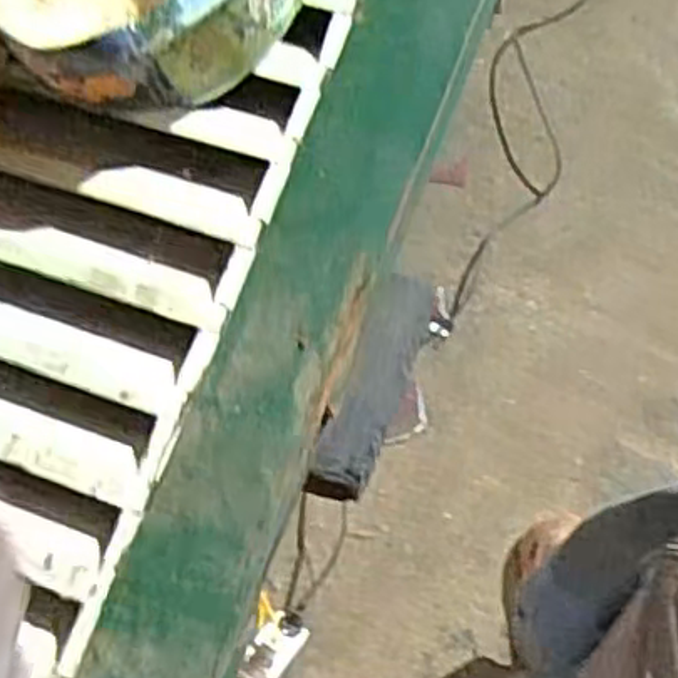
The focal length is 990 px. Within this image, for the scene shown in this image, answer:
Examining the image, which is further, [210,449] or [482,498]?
[482,498]

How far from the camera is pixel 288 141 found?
441 mm

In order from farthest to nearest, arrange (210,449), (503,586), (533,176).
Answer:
(533,176) > (503,586) > (210,449)

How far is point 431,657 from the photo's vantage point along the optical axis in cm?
125.1

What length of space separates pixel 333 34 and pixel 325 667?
3.177ft

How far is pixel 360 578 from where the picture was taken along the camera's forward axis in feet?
4.15

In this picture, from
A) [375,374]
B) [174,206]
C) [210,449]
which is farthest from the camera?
[375,374]

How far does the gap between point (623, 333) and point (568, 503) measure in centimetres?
24.9

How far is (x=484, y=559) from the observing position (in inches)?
50.47

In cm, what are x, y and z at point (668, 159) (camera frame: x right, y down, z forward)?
(47.5, -25.7, 142.6)

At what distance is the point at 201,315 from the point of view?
42.5cm

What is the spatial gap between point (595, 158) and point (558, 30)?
20.2 centimetres

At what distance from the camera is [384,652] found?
1.25m

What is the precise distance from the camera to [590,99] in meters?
1.43

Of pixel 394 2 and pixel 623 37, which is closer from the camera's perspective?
pixel 394 2

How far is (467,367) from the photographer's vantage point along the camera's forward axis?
1.35 m

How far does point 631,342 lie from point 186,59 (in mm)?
1054

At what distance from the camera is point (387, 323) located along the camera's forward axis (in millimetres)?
652

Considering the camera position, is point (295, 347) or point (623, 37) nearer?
point (295, 347)

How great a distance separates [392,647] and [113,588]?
91.9cm

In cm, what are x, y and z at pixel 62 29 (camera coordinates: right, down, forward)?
(-12.8, -14.3, 46.4)

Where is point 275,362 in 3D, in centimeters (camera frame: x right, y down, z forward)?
(-2.6, 1.0, 41.4)

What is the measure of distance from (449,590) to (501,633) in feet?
0.28
